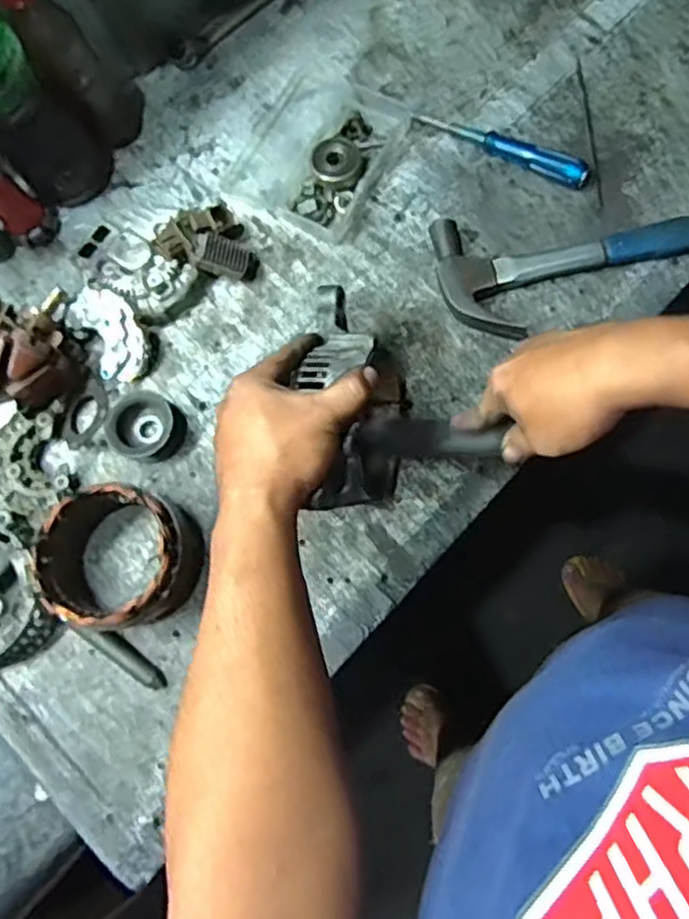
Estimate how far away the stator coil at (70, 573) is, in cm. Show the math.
Edges: (32, 557), (204, 557)
Actual span across the line of sight ~ 14.3 cm
Span in pixels = 204 - 32 = 172 px
Focal length ~ 700 px
Depth = focal length * actual span / span in pixels = 700 * 14.3 / 172 = 58.2 cm
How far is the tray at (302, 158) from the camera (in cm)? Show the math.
Edges: (362, 87), (279, 218)
Actual span across the line of sight ~ 15.7 cm
Span in pixels = sqrt((362 - 279)**2 + (218 - 87)**2) = 155 px
Depth = focal length * actual span / span in pixels = 700 * 15.7 / 155 = 70.9 cm
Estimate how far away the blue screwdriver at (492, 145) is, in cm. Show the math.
Edges: (412, 116), (591, 180)
Actual span across the line of sight ~ 19.0 cm
Span in pixels = sqrt((591 - 412)**2 + (180 - 116)**2) = 190 px
Depth = focal length * actual span / span in pixels = 700 * 19.0 / 190 = 70.0 cm
